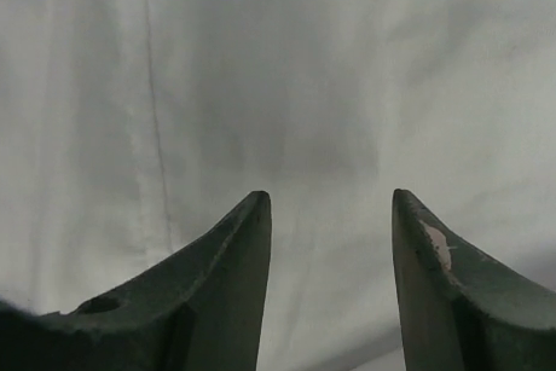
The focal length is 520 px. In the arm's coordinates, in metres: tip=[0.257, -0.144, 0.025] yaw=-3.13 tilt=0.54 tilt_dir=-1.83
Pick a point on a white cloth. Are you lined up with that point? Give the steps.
White cloth: at (144, 30)
Where the gripper would land: (322, 182)
Offset right in the image ≈ -0.047 m
Offset up in the image ≈ 0.049 m
Image right, in the arm's axes = (cos(yaw), sin(yaw)) = (cos(-3.13), sin(-3.13)) = (-1.000, -0.012)
Image up, in the arm's axes = (-sin(yaw), cos(yaw)) = (0.012, -1.000)
Move = offset right × image right + offset up × image up = -0.047 × (-1.000, -0.012) + 0.049 × (0.012, -1.000) = (0.048, -0.048) m
New position = tip + move = (0.257, -0.144) + (0.048, -0.048) = (0.305, -0.192) m
Distance to move = √(0.048² + (-0.048)²) = 0.068 m
Lined up (within 0.02 m)? 0.068 ≥ 0.02, so no
